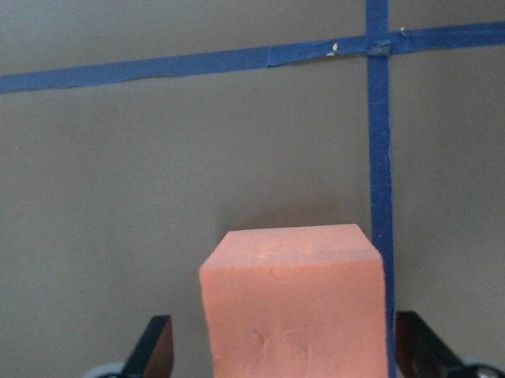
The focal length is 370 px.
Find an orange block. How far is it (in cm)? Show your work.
Pixel: (293, 295)
Endpoints: (204, 305), (384, 300)
Size in pixels = √((384 − 204)² + (305 − 300)²) = 180 px
True size ≈ 6.0 cm
Depth = focal length × true size ÷ size in pixels = 370 × 6.0 ÷ 180 = 12.3 cm
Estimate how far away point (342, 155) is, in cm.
17.5
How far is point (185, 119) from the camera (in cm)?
18.2
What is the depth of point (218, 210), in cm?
18.4
